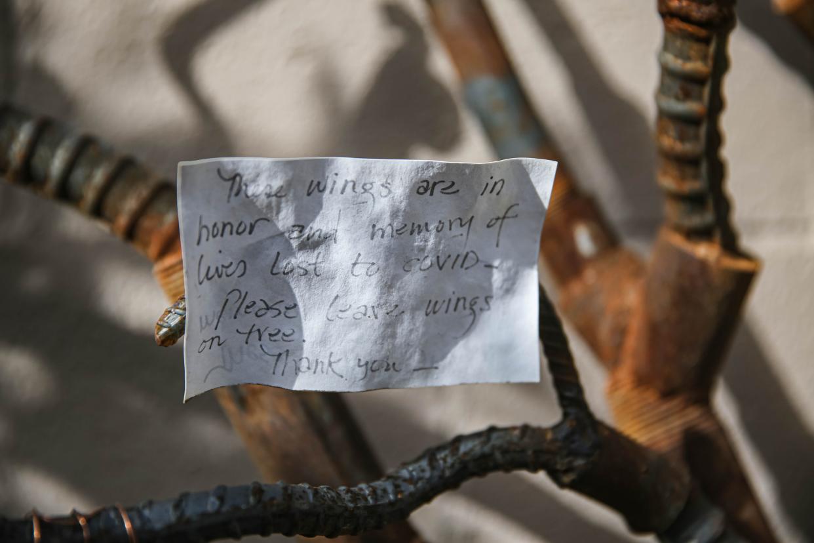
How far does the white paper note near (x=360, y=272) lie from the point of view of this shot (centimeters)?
37.8 cm
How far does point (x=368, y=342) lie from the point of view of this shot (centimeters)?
38.3 cm
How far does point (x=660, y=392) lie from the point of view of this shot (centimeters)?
51.1 cm
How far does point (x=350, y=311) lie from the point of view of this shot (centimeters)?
38.0 cm
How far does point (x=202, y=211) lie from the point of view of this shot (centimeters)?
36.1 cm
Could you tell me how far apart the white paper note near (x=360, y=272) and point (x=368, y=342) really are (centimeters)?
2.4 cm
